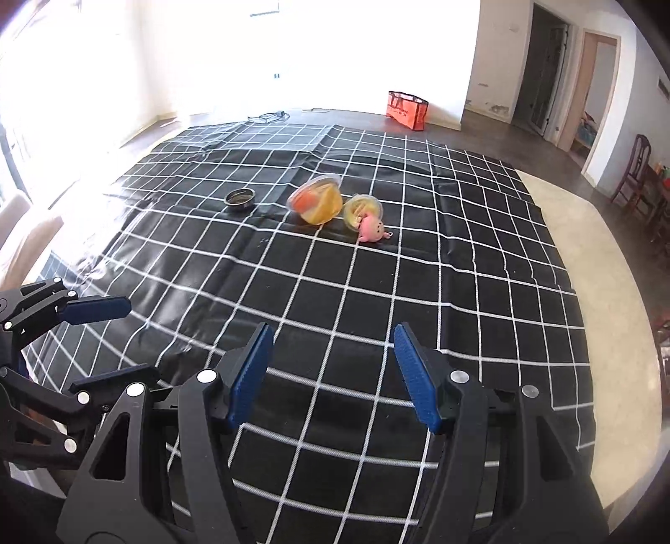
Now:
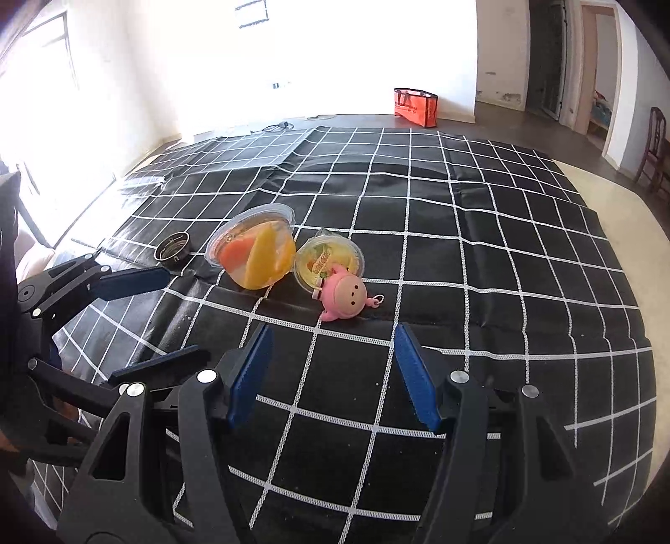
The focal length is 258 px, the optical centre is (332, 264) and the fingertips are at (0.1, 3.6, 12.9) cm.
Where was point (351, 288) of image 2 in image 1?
[377, 225]
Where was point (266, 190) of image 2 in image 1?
[305, 168]
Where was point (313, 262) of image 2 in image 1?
[354, 209]
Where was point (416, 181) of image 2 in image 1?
[409, 174]
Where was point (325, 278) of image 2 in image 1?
[362, 218]
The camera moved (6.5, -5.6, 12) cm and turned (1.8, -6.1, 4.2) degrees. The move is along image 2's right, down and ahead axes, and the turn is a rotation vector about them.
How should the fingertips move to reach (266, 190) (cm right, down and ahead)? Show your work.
Match in image 1: (305, 168)
Lens distortion: small
With the camera's turn undone = (305, 168) rotated by (-1.8, 6.1, -4.2) degrees = (326, 179)
Shift in x = 326 - 266 = 60 px
Pixels from centre = 326 - 332 = -6 px
Depth = (focal length * move right - pixels from centre * move ahead) / shift = (258 * 6.5 - (-6) * 12) / 60 = (1677 - (-72)) / 60 = 1749 / 60 = 29.1 cm
Right of the camera: about -7.8 cm
Down from the camera: about -8.9 cm
From the fingertips = (right, down, depth) - fingertips = (-7.8, -8.9, 29.1) - (0.1, 3.6, 12.9) = (-7.9, -12.5, 16.2) cm
Would closing now pinch that exact spot? no
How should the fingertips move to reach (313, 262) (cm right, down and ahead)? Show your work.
Match in image 1: (354, 209)
Lens distortion: small
With the camera's turn undone = (354, 209) rotated by (-1.8, 6.1, -4.2) degrees = (378, 214)
Shift in x = 378 - 313 = 65 px
Pixels from centre = 378 - 332 = 46 px
Depth = (focal length * move right - pixels from centre * move ahead) / shift = (258 * 6.5 - 46 * 12) / 65 = (1677 - 552) / 65 = 1125 / 65 = 17.3 cm
Right of the camera = (x - centre x) * depth / focal length = (313 - 332) * 17.3 / 258 = -1.3 cm
Down from the camera = (y - centre y) * depth / focal length = (262 - 264) * 17.3 / 258 = -0.1 cm
From the fingertips = (right, down, depth) - fingertips = (-1.3, -0.1, 17.3) - (0.1, 3.6, 12.9) = (-1.4, -3.7, 4.4) cm
Would closing now pinch that exact spot? no
